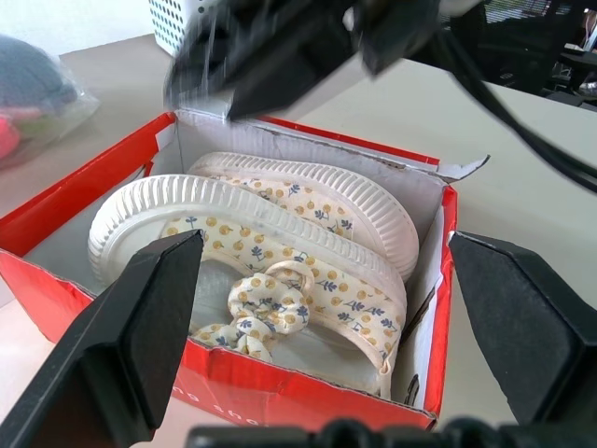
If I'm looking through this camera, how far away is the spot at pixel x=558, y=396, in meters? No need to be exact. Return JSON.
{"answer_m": 0.06}
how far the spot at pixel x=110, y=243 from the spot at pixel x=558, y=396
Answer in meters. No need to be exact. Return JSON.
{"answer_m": 0.19}
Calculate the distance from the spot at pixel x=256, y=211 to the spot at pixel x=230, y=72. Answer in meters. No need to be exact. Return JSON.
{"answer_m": 0.08}
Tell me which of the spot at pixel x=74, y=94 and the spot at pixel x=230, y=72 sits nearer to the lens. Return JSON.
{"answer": "spot at pixel x=230, y=72"}
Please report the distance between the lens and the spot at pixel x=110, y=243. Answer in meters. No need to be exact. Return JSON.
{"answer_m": 0.18}
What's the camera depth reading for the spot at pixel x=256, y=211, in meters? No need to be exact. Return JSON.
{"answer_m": 0.20}
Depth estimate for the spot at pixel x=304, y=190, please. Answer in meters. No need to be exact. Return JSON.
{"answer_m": 0.22}
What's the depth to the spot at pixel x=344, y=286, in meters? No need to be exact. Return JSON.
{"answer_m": 0.19}
